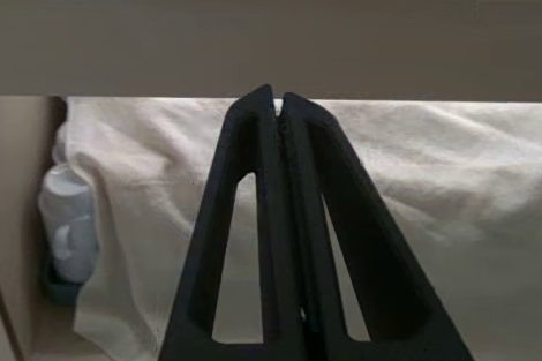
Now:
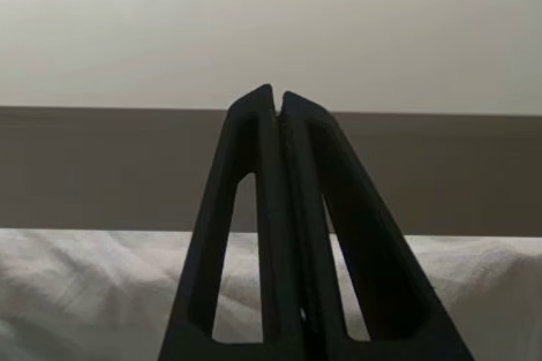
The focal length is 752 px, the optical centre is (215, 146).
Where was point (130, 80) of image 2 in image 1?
out of view
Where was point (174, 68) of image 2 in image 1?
out of view
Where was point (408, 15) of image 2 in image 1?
out of view
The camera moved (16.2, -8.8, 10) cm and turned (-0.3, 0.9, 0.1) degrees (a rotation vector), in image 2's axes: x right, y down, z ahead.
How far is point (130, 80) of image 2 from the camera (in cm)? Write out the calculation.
Same point in image 1: out of view, so can't triangulate
Depth ≈ 39.1 cm
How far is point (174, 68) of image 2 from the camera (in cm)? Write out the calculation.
Same point in image 1: out of view, so can't triangulate
Depth ≈ 40.0 cm
